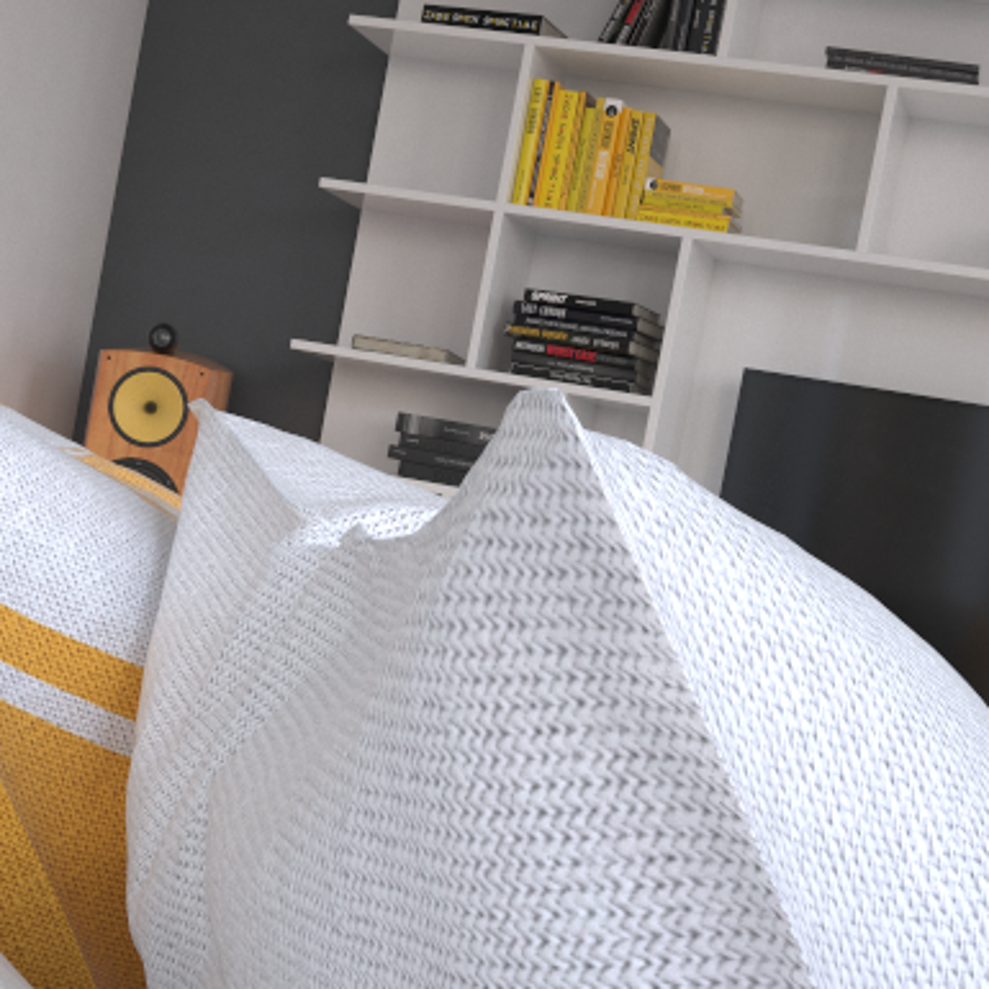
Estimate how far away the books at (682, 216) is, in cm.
476.9
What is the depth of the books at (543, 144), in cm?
486.9
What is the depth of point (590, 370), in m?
4.82
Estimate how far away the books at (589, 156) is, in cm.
484.1
